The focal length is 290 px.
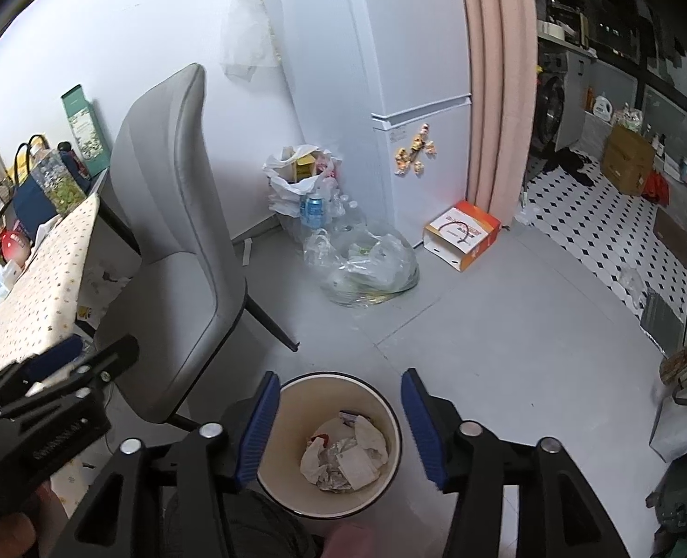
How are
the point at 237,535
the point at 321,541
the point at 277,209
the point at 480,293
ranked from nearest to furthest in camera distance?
the point at 237,535 → the point at 321,541 → the point at 480,293 → the point at 277,209

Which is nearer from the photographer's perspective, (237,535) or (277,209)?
(237,535)

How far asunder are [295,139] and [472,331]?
104.4 centimetres

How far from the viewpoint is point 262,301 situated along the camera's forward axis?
1.13 meters

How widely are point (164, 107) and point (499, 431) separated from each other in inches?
47.86

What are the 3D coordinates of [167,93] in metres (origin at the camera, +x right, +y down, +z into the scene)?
(-0.383, -0.422, 0.446)

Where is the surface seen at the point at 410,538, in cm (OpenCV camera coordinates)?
(18.7, 68.6, 51.3)

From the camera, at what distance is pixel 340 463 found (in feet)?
1.72

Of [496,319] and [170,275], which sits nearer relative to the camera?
[170,275]

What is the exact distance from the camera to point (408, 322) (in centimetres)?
95.3

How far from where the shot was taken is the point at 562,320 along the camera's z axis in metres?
0.83

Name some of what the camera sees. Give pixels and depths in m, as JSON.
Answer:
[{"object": "tissues", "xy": [346, 457], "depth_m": 0.532}, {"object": "orange box", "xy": [463, 234], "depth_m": 1.024}, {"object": "grey chair", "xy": [171, 243], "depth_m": 0.703}, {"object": "fridge", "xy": [386, 75], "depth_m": 0.603}]

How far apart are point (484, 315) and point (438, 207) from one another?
0.46 metres

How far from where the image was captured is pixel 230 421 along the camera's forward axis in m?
0.08

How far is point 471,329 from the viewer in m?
0.89

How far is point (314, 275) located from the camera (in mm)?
991

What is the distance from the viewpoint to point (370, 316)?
99.4 centimetres

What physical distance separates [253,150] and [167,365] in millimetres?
941
